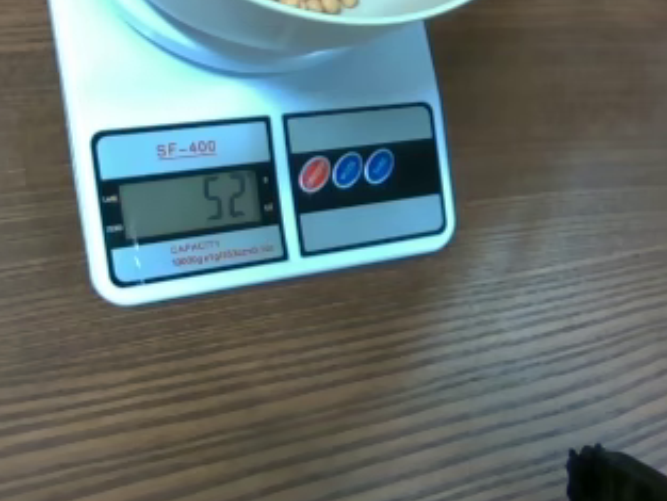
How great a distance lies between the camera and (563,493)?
323 mm

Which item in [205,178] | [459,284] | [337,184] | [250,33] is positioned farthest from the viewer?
[459,284]

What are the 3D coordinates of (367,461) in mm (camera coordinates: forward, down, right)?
(286, 86, 13)

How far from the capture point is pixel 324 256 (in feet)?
0.893

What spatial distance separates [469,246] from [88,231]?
0.168m

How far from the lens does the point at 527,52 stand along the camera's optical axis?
1.135 feet

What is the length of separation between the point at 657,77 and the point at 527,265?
13.7 cm

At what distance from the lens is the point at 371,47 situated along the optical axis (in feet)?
0.927

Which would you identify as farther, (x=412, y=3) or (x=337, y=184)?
(x=337, y=184)

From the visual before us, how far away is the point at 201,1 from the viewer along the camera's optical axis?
18.8 cm

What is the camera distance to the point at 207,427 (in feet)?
0.853

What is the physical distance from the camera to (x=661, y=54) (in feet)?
1.258

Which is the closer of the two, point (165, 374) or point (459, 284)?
point (165, 374)

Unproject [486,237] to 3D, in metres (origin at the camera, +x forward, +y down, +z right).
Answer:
(0.323, -0.006, 0.069)

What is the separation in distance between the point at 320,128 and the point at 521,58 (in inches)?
5.08

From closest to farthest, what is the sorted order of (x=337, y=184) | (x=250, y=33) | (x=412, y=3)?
1. (x=250, y=33)
2. (x=412, y=3)
3. (x=337, y=184)

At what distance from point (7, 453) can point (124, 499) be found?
4.5cm

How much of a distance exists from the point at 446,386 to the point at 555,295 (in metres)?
0.073

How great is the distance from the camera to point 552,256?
0.337 m

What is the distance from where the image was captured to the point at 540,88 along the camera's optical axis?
0.346 meters

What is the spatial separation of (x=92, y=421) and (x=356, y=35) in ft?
0.527

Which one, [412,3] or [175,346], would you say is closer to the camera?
[412,3]

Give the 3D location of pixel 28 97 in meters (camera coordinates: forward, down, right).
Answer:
(0.246, -0.057, -0.114)
